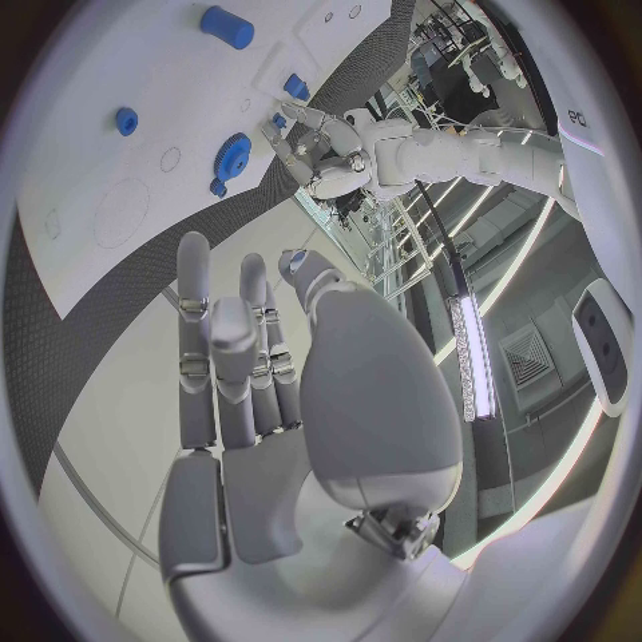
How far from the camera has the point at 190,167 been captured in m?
0.151

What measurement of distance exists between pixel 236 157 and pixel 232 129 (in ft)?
0.106

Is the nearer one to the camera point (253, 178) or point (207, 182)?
point (207, 182)

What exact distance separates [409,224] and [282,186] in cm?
98.9

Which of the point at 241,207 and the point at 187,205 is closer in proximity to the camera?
the point at 187,205

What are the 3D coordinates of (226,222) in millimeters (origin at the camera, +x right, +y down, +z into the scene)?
(-201, -181, 363)

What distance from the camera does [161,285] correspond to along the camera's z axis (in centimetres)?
25.7

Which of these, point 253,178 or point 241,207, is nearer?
point 253,178

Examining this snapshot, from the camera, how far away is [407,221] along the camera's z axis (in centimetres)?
111.2

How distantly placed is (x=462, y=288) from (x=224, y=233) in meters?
0.788

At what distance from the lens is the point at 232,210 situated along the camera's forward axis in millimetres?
344

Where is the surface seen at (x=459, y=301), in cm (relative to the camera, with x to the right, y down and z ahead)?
(52.8, -5.6, 52.9)

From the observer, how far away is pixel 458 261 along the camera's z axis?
0.557 m

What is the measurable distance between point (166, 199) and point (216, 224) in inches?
7.02

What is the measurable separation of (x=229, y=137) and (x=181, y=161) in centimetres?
7.0

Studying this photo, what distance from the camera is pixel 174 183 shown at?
14.5 cm

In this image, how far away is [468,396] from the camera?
415 mm

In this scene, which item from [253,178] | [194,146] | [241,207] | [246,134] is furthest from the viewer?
[241,207]

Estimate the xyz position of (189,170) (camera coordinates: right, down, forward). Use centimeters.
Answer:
(-14.5, -14.0, 15.2)

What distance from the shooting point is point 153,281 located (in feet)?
0.735

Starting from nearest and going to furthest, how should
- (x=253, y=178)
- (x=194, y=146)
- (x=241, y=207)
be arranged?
1. (x=194, y=146)
2. (x=253, y=178)
3. (x=241, y=207)

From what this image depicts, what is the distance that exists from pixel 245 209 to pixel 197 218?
0.190 metres

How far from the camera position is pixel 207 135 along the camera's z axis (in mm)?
137
